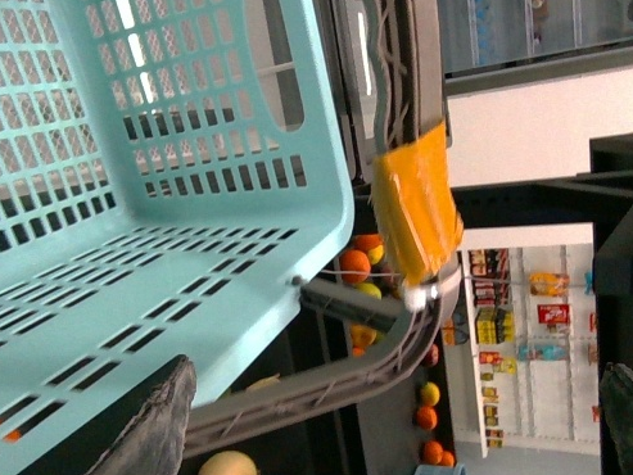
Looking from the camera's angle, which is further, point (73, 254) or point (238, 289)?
point (73, 254)

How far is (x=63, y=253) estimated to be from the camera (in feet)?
1.278

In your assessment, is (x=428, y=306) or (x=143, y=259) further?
(x=143, y=259)

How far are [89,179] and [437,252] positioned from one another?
328mm

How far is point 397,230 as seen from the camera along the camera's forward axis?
0.575ft

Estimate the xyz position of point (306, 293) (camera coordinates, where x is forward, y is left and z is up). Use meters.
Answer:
(0.294, 0.006, -0.032)

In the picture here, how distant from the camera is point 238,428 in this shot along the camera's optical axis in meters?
0.188

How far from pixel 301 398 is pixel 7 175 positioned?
28.3 centimetres

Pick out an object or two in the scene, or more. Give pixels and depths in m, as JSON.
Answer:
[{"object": "teal basket", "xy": [94, 148], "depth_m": 0.422}]

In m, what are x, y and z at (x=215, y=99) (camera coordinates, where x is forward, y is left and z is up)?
(0.395, 0.075, 0.103)

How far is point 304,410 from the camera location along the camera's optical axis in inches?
7.45

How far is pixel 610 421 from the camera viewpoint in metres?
0.094

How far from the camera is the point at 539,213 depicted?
0.779m

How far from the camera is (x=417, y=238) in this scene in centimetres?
17.5

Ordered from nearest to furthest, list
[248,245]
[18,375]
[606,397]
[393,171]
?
[606,397]
[393,171]
[18,375]
[248,245]

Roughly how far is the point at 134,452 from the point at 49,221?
1.168ft

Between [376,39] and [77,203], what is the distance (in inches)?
12.49

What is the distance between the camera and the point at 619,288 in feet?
1.213
